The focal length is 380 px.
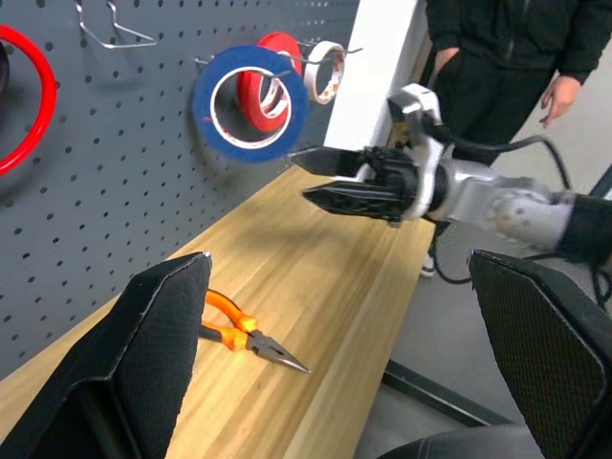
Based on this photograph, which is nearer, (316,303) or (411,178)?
(411,178)

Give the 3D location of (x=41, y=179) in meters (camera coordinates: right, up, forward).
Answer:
(-0.182, 0.035, 0.258)

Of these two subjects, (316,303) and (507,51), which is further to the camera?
(507,51)

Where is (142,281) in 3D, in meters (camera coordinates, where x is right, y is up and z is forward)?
(-0.033, -0.011, 0.077)

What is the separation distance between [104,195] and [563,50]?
1.304m

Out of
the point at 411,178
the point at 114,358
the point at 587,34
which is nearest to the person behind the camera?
the point at 114,358

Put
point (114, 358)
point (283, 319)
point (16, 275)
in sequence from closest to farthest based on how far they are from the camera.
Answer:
point (114, 358) < point (16, 275) < point (283, 319)

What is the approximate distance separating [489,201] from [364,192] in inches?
4.53

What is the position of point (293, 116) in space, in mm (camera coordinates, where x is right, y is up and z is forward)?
(-13, 130, 428)

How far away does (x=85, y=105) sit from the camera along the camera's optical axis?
0.262 meters

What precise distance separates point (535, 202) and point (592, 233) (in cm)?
5.2

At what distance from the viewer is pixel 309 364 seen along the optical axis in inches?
14.83

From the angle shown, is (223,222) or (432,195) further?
(223,222)

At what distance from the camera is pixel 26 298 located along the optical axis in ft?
0.955

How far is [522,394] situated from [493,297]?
0.023m

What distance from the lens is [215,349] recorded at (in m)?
0.368

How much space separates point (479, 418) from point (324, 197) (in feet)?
2.981

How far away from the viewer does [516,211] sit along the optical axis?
0.327m

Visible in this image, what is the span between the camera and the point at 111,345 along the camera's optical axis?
0.062 meters

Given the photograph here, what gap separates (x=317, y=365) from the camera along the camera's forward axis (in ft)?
1.240

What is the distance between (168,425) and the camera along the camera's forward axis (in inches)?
2.95

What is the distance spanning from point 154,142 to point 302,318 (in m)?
0.238

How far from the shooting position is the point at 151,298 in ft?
0.234
